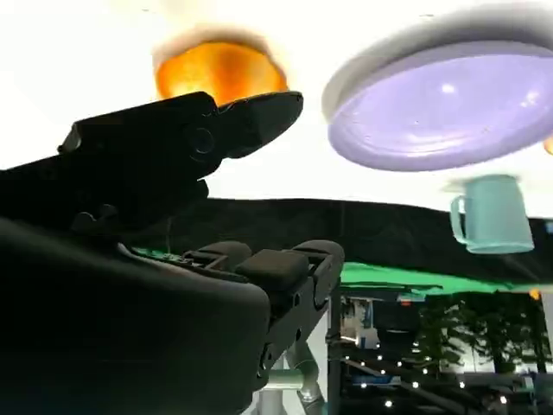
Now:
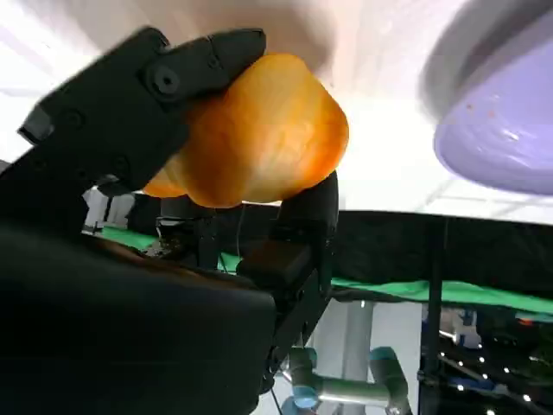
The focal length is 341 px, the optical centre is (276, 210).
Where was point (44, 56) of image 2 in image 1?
[90, 66]
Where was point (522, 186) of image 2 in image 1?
[374, 164]
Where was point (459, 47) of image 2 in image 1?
[336, 85]
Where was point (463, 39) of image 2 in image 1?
[337, 82]
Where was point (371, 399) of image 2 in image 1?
[287, 379]
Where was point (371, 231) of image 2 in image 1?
[285, 222]
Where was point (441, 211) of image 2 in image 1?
[336, 194]
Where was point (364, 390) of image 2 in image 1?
[280, 372]
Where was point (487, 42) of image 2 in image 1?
[347, 84]
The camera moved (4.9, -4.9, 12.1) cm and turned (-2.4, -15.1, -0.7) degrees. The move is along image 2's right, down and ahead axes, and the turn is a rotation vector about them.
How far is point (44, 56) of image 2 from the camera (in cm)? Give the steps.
Same point in image 1: (90, 66)
Lens distortion: small
With the camera's turn undone = (90, 66) rotated by (2.4, 15.1, 0.7) degrees = (194, 62)
Parallax in x = 194 − 44 = 150 px
Pixels from centre = 194 − 276 = -82 px
Depth = (focal length × move right − pixels from centre × move ahead) / parallax = (341 × 4.9 − (-82) × 12.1) / 150 = (1670.9 − (-992.2)) / 150 = 2663.1 / 150 = 17.8 cm
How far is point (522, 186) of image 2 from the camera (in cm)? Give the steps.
Same point in image 1: (374, 164)
Lens distortion: small
With the camera's turn undone = (374, 164) rotated by (2.4, 15.1, 0.7) degrees = (484, 145)
Parallax in y = 145 − 186 = -41 px
Pixels from centre = 145 − 210 = -65 px
Depth = (focal length × move down − pixels from centre × move ahead) / parallax = (341 × (-4.9) − (-65) × 12.1) / (-41) = (-1670.9 − (-786.5)) / (-41) = -884.4 / (-41) = 21.6 cm
